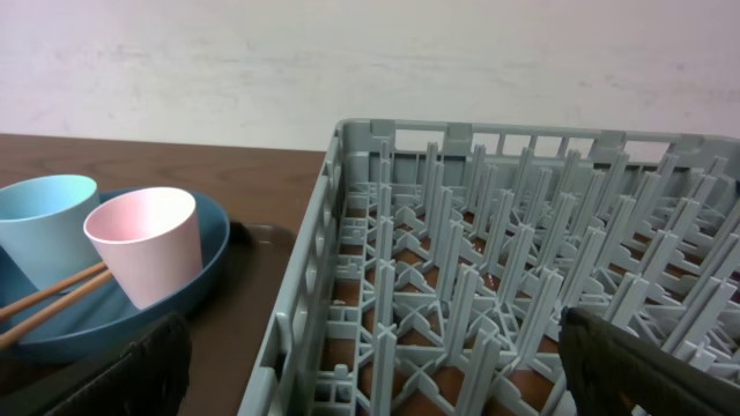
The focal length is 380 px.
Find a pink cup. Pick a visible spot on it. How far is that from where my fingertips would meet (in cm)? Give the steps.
Where the fingertips would meet: pixel (365, 344), depth: about 9.5 cm
Pink cup: pixel (165, 236), depth: about 26.1 cm
Forward = object depth - fingertip depth = 26.1 - 9.5 = 16.6 cm
Right of the fingertips: about -14.0 cm
Down from the fingertips: about -1.4 cm
Total distance = sqrt(forward^2 + right^2 + down^2) = sqrt(16.6^2 + (-14.0)^2 + (-1.4)^2) = 21.8 cm
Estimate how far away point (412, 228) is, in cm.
42.4
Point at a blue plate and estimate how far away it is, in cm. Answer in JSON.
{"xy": [96, 329], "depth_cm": 23.7}
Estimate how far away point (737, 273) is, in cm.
34.3
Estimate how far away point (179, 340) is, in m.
0.092
